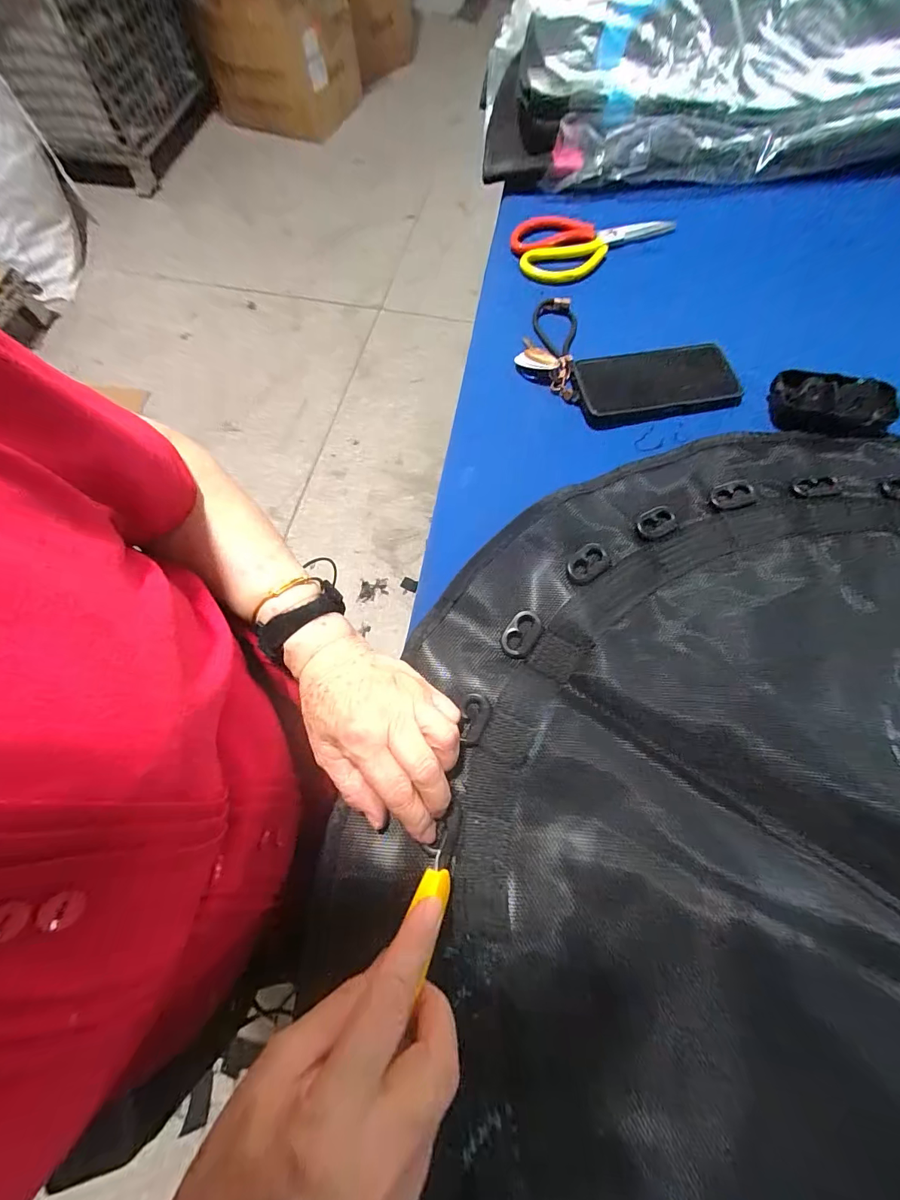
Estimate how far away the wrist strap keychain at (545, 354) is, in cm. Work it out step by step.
Edge pixels: (565, 298), (564, 401)
Physical size parallel to the image plane ≈ 11.3 cm
Size in pixels = √((565 − 564)² + (401 − 298)²) = 103 px
Focal length ≈ 420 px
Depth = focal length × physical size / size in pixels = 420 × 11.3 / 103 = 46.1 cm
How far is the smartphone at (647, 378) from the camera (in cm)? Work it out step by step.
Edge pixels: (578, 393), (734, 372)
Physical size parallel to the image plane ≈ 16.4 cm
Size in pixels = √((734 − 578)² + (393 − 372)²) = 157 px
Depth = focal length × physical size / size in pixels = 420 × 16.4 / 157 = 43.9 cm
